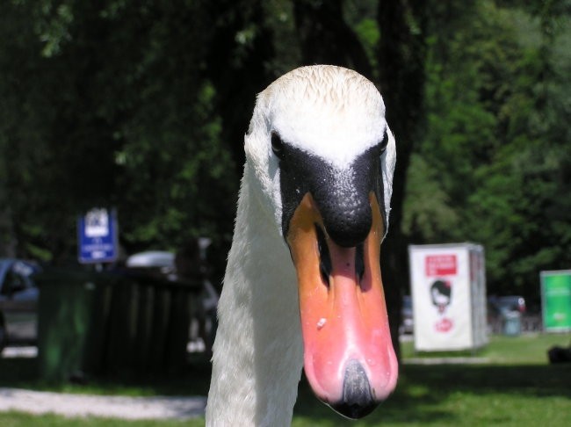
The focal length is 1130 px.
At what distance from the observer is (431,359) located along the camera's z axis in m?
20.2

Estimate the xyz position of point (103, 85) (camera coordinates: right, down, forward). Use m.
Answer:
(-2.03, -1.42, 12.54)

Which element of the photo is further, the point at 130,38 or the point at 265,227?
the point at 130,38

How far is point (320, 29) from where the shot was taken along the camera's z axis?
10.9 m

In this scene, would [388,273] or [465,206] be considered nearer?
[388,273]

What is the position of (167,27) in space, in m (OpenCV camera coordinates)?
(-1.25, -1.96, 11.89)

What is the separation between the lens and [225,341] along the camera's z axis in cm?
273

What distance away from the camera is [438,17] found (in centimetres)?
1319

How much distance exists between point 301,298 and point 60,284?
10863 mm

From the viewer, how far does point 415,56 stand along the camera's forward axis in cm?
1160

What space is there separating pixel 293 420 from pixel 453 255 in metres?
12.5

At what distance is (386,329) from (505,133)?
43.4 metres

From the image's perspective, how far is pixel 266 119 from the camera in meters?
2.34

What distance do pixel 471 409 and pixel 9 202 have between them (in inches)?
325

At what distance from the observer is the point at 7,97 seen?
43.1 feet

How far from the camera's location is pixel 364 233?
2.13 meters

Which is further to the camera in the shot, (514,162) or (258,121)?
(514,162)

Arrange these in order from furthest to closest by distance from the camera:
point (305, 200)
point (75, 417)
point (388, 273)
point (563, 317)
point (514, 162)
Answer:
1. point (514, 162)
2. point (563, 317)
3. point (388, 273)
4. point (75, 417)
5. point (305, 200)

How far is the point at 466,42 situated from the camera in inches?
647

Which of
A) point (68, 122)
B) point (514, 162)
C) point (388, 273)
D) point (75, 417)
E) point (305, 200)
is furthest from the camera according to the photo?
point (514, 162)

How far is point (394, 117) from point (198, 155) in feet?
16.2

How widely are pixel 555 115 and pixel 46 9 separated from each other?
1408 centimetres

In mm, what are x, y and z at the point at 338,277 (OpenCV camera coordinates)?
(102, 122, 2160)
